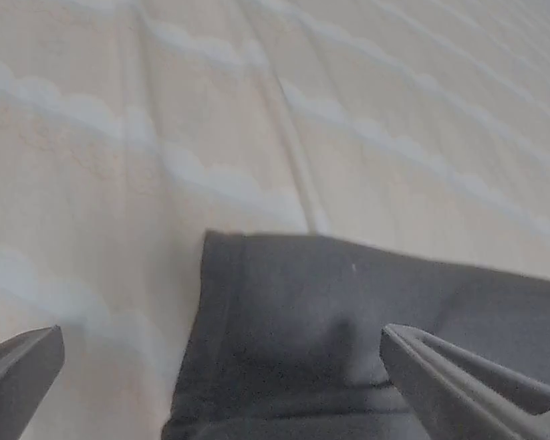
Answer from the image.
The spot at (246, 338) is at a depth of 0.130 meters.
Of the spot at (189, 366) and the spot at (355, 234), the one with the larger depth is the spot at (355, 234).
Straight-line distance, the spot at (246, 338) to the spot at (355, 234): 0.075 meters.
Of the spot at (120, 210) and the spot at (452, 196), the one in front from the camera's view is the spot at (120, 210).
The distance from the camera to the spot at (178, 291) is 0.131 meters.
The vector from the spot at (178, 291) to the spot at (270, 282) has a length of 0.036 meters.
The z-distance from the camera to the spot at (270, 282) is 0.139 meters.
